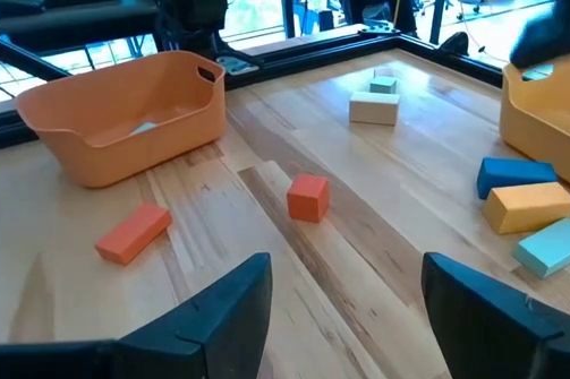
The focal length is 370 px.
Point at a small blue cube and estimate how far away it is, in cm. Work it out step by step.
Pixel: (504, 171)
Edges: (477, 180), (547, 162)
Size in the image = √((547 − 477)² + (180 − 162)²) = 72 px
Physical size ≈ 6.5 cm
Distance = focal length × physical size ÷ size in the image = 370 × 6.5 ÷ 72 = 33.4 cm
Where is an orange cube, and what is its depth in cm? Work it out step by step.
Pixel: (307, 194)
Edges: (307, 174), (307, 221)
Size in the image = 221 − 174 = 47 px
Physical size ≈ 4.3 cm
Distance = focal length × physical size ÷ size in the image = 370 × 4.3 ÷ 47 = 33.9 cm
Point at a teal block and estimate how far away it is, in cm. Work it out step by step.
Pixel: (564, 241)
Edges: (546, 228), (567, 265)
Size in the image = √((567 − 546)² + (265 − 228)²) = 43 px
Physical size ≈ 3.2 cm
Distance = focal length × physical size ÷ size in the image = 370 × 3.2 ÷ 43 = 27.5 cm
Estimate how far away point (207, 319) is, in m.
0.067
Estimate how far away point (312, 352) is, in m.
0.240
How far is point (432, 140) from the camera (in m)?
0.437
